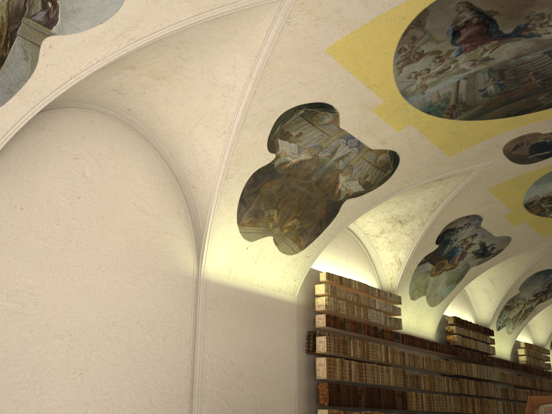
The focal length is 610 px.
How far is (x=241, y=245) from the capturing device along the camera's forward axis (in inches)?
481

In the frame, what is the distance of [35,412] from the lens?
8.30 meters

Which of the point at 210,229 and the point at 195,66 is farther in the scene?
the point at 210,229

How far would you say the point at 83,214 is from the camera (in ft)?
31.5

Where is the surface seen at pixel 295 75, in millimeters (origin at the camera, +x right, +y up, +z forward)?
(323, 2204, 10157)

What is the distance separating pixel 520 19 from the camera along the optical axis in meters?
9.60

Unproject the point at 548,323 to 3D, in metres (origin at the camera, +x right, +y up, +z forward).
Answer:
(12.76, -5.45, 29.05)

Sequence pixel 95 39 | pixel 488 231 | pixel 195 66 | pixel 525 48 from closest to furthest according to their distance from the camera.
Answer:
pixel 95 39, pixel 195 66, pixel 525 48, pixel 488 231

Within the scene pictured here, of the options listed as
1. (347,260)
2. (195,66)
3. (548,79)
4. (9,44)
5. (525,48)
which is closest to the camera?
(9,44)

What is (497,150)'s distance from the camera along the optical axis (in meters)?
14.0

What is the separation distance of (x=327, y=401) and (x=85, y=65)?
344 inches

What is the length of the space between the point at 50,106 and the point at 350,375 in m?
8.89

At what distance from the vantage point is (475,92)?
11.7 m

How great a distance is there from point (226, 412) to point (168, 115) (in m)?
5.58

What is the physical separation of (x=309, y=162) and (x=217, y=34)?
150 inches

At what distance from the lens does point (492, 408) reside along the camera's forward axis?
69.8 ft

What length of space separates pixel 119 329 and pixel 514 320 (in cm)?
1973

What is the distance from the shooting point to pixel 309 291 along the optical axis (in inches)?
573

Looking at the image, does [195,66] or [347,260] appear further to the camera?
[347,260]

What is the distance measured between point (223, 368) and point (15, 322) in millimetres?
4362

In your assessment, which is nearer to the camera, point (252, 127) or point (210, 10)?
point (210, 10)

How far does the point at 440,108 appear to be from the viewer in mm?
12054

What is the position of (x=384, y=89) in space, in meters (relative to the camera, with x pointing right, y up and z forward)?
(1.98, 2.15, 11.12)
